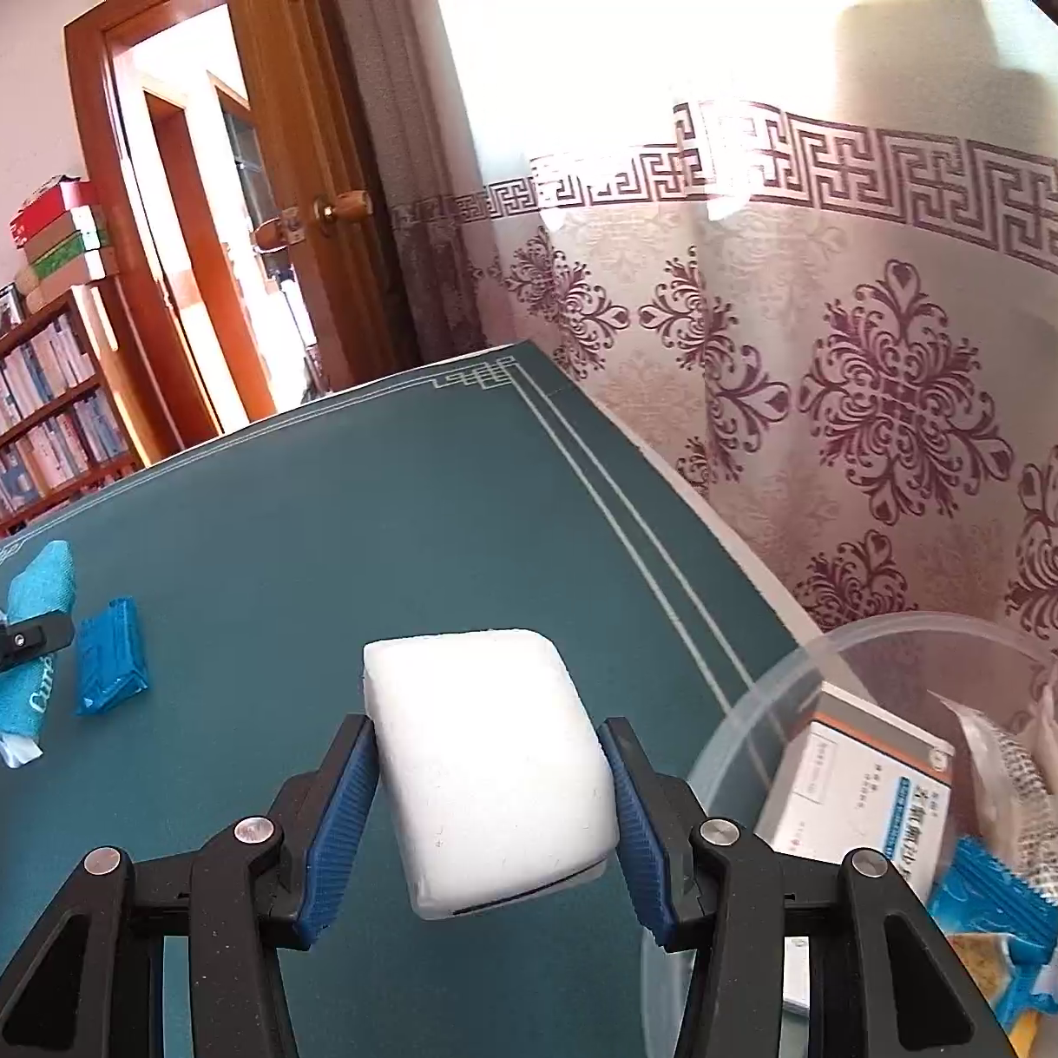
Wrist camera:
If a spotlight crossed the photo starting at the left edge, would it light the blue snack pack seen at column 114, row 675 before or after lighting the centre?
Before
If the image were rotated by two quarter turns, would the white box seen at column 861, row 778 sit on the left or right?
Left
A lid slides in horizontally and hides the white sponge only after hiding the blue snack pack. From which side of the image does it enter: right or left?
Left
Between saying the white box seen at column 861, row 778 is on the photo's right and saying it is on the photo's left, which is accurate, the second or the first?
The first
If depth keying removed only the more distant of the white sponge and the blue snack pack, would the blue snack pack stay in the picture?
No
